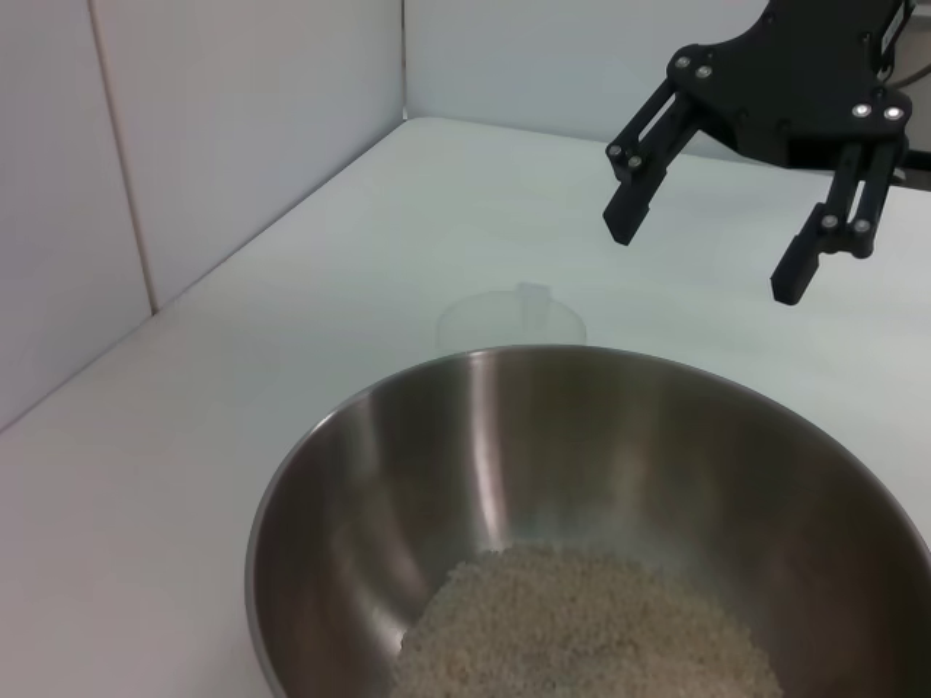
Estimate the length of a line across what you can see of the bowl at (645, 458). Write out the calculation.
Physical size ≈ 21.8 cm
Opposite edges: (255, 522), (908, 522)
Size in the image = 908 − 255 = 653 px
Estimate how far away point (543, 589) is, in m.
0.38
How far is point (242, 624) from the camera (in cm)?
37.1
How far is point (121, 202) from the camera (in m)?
0.51
